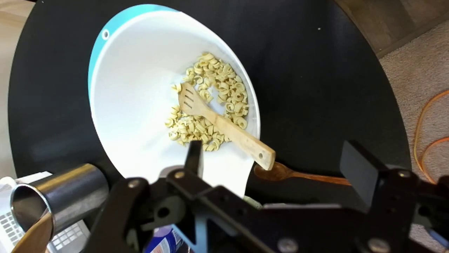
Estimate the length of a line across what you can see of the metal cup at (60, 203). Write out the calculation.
Real span ≈ 12.5 cm
Edge pixels: (52, 175), (68, 226)
Span in pixels = √((68 − 52)² + (226 − 175)²) = 53 px
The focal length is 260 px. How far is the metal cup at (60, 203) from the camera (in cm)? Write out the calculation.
Depth = focal length × real span / span in pixels = 260 × 12.5 / 53 = 61.3 cm
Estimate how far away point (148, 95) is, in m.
0.49
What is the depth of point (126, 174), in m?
0.43
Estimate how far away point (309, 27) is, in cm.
43.3
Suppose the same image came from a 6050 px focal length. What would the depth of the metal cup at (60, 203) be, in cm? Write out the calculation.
Depth = focal length × real span / span in pixels = 6050 × 12.5 / 53 = 1426.9 cm
